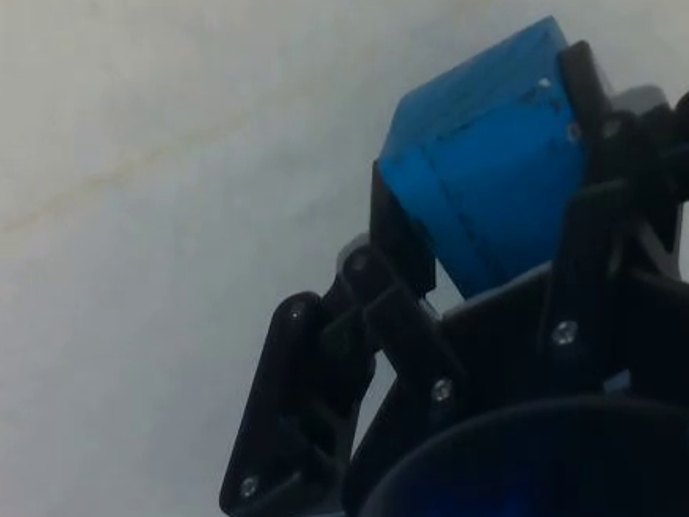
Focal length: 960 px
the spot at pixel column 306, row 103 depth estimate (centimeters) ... 41.5
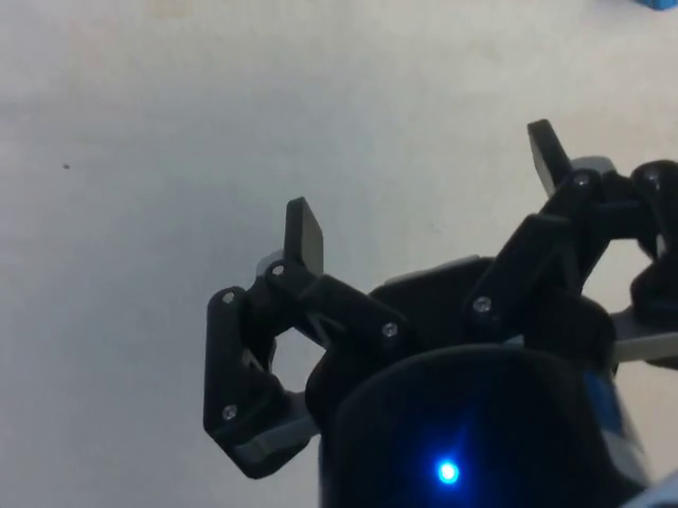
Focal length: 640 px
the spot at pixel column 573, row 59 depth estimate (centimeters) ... 37.1
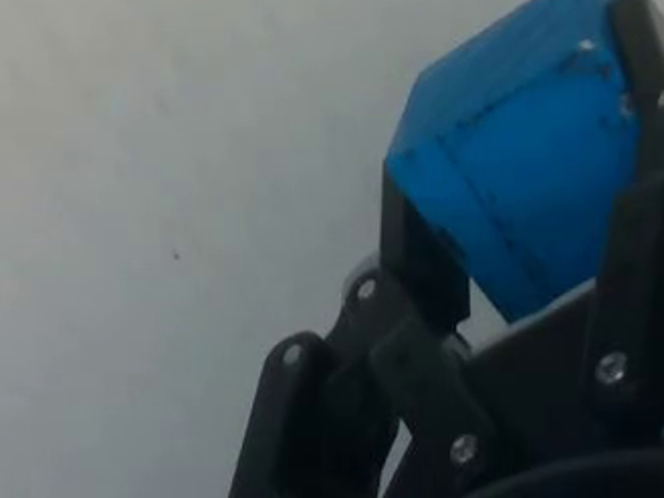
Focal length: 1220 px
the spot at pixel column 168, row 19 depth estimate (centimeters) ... 47.4
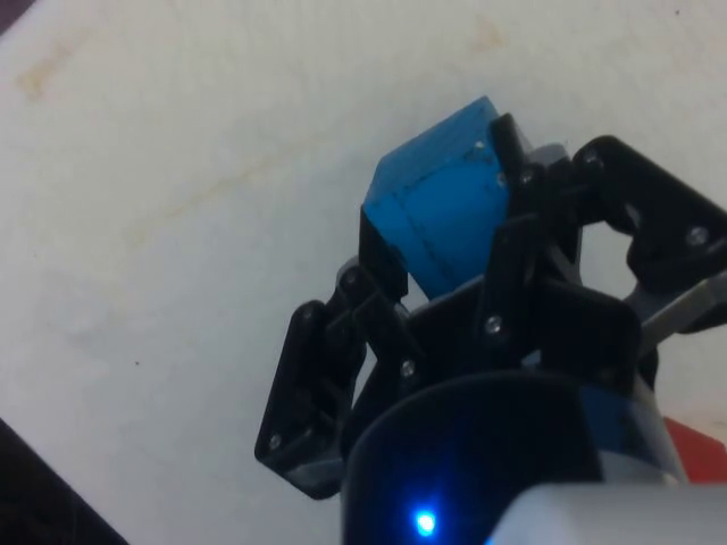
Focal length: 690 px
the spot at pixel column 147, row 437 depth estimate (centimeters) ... 60.1
